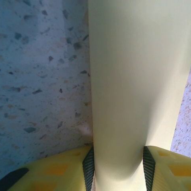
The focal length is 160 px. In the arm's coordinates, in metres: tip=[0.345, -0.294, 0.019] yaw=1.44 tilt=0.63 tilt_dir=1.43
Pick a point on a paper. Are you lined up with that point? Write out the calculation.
Paper: pixel (144, 71)
Spot straight below the gripper: (116, 149)
Error right in the image ≈ 0.021 m
Error up in the image ≈ 0.044 m
Image right, in the arm's axes = (cos(yaw), sin(yaw)) = (cos(1.44), sin(1.44)) = (0.130, 0.991)
Image up, in the arm's axes = (-sin(yaw), cos(yaw)) = (-0.991, 0.130)
Move = error right × image right + error up × image up = 0.021 × (0.130, 0.991) + 0.044 × (-0.991, 0.130) = (-0.041, 0.027) m
Target = tip + move = (0.345, -0.294) + (-0.041, 0.027) = (0.304, -0.267) m
Length of the move = √((-0.041)² + 0.027²) = 0.049 m
Lined up (within 0.02 m)? 0.049 ≥ 0.02, so no
